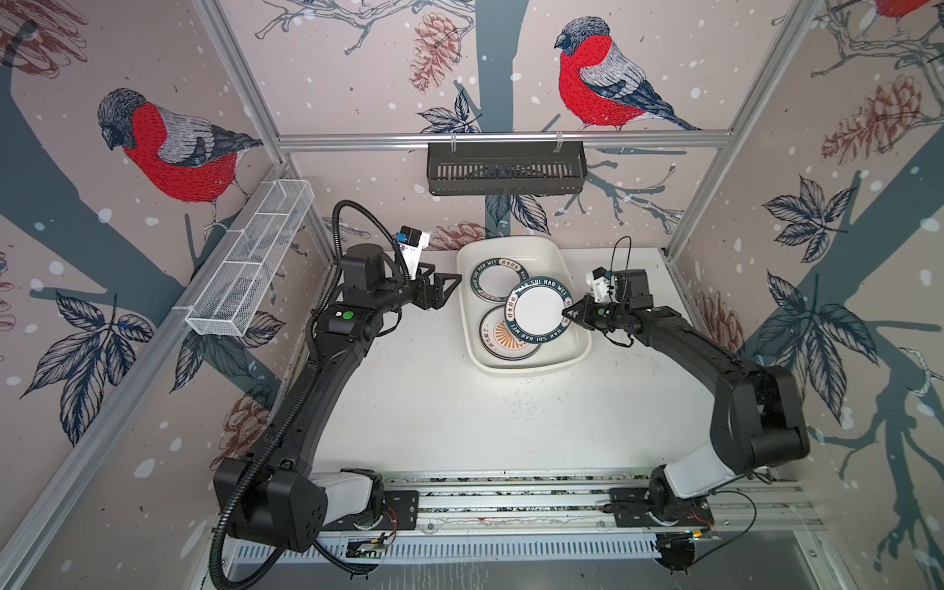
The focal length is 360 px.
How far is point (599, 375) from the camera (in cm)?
94.5
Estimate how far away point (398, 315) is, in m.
0.680
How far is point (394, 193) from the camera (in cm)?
109.9
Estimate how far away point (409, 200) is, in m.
1.129
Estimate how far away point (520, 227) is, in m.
1.202
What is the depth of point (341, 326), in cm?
52.9
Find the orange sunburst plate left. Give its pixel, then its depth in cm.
(498, 339), 99.7 cm
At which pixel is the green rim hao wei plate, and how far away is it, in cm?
(492, 278), 115.9 cm
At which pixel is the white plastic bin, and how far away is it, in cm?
(515, 292), 95.9 cm
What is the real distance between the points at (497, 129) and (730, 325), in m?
0.827
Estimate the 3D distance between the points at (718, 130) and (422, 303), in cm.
89.8
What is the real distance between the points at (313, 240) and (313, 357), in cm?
81.3
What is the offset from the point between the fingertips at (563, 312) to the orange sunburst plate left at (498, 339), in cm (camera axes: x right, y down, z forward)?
-16.1, 8.2, 9.6
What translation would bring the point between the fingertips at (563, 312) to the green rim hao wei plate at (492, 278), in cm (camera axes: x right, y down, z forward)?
-17.1, -9.1, 25.8
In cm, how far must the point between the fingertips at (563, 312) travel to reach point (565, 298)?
3.9
